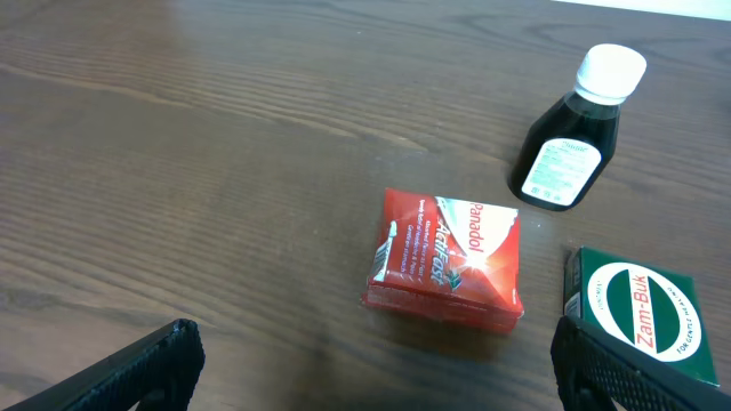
Looking at the image, does the green Zam-Buk box near <631, 297> sit to the right of the end effector?
A. Yes
B. No
A

Robot, how far are your fingertips from the squat red cardboard box near <442, 277>?
A. 0.112 metres
B. 0.326 metres
C. 0.229 metres
D. 0.160 metres
A

For alignment with the white cap, how much vertical motion in the tool frame does the gripper need?
A. up: 0.052 metres
B. down: 0.052 metres
A

Is the gripper to the left of the white cap in the image?
A. No
B. Yes
B

How far are you from the dark bottle? Measure from the fingertips.
A. 0.020 metres
B. 0.197 metres
C. 0.092 metres
D. 0.043 metres
B

I want to know how far the white cap is from the camera.
A. 0.332 metres
B. 0.197 metres
B

